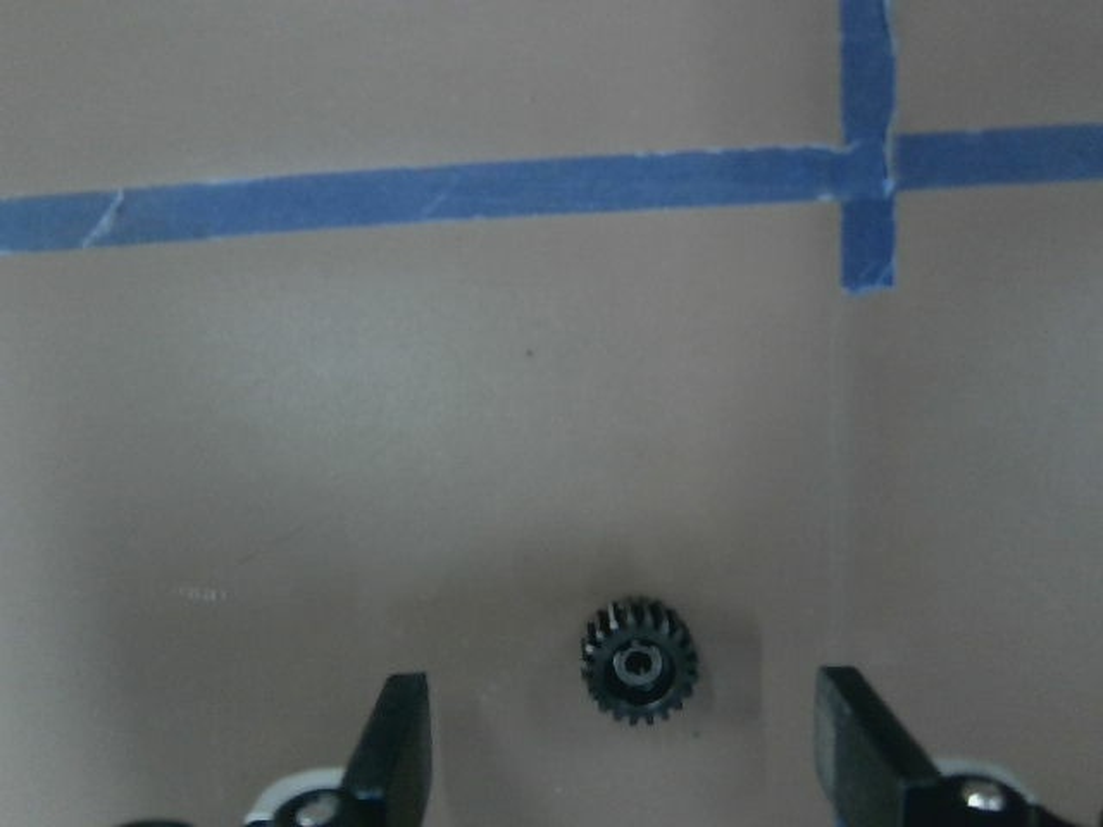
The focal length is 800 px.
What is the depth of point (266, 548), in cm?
15.6
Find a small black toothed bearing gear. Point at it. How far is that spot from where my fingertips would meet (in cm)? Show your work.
Where the fingertips would meet: pixel (618, 703), depth ≈ 16.0 cm
Small black toothed bearing gear: pixel (638, 645), depth ≈ 15.3 cm
Forward = object depth - fingertip depth = 15.3 - 16.0 = -0.7 cm
Right of the fingertips ≈ 0.3 cm
Down from the fingertips ≈ -1.4 cm
Total distance = sqrt(forward^2 + right^2 + down^2) = sqrt((-0.7)^2 + 0.3^2 + (-1.4)^2) = 1.6 cm
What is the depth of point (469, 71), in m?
0.142
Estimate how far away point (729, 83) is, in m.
0.142
